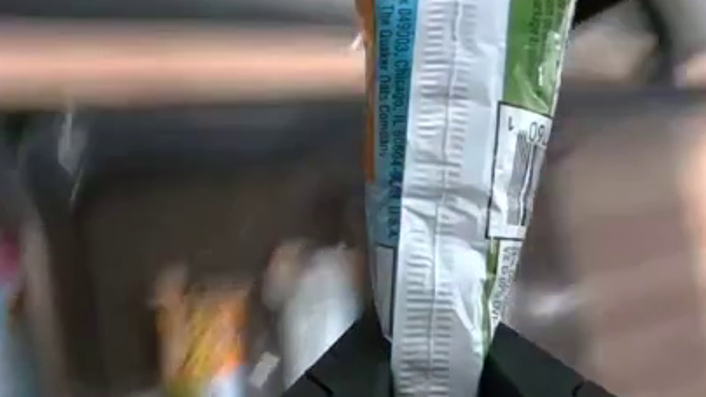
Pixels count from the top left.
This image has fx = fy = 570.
### Assess if the surface at <257, 392> is at a larger distance from the camera than the surface at <448, 128>. Write 1 for yes and 0 for no.
1

### Need depth of the surface at <495, 186> from the camera. Report lengths in millimetres. Number only.
80

### What's the z-distance of the surface at <602, 105> from the camera in millimetres? Number only.
348

### Depth estimate for the surface at <614, 287>, please. Report lengths in millimetres. Number only.
344

